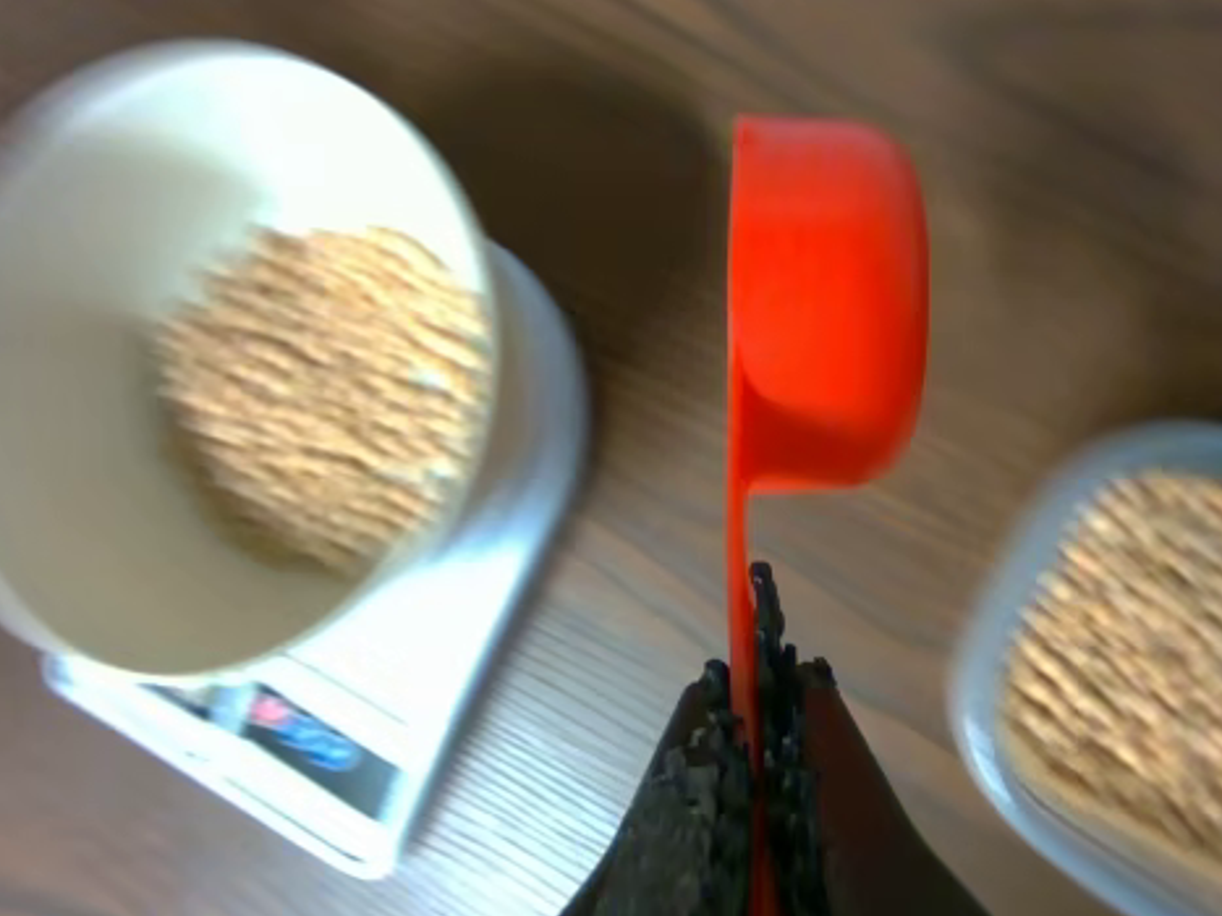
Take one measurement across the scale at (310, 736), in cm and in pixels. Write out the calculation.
Physical size ≈ 19.1 cm
Opposite edges: (200, 781), (585, 430)
Apparent size = √((585 − 200)² + (781 − 430)²) = 521 px
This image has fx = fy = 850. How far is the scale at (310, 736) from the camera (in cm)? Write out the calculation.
Depth = focal length × physical size / apparent size = 850 × 19.1 / 521 = 31.2 cm
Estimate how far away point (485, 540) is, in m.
0.282
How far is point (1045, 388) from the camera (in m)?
0.282
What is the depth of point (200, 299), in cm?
27.8
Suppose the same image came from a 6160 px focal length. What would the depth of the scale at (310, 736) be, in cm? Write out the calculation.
Depth = focal length × physical size / apparent size = 6160 × 19.1 / 521 = 225.8 cm
